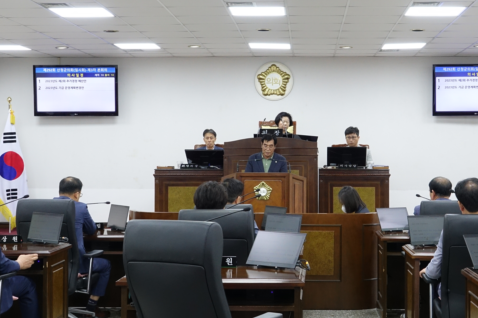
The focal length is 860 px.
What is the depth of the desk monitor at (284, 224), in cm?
660.7
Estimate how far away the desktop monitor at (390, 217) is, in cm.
817.0
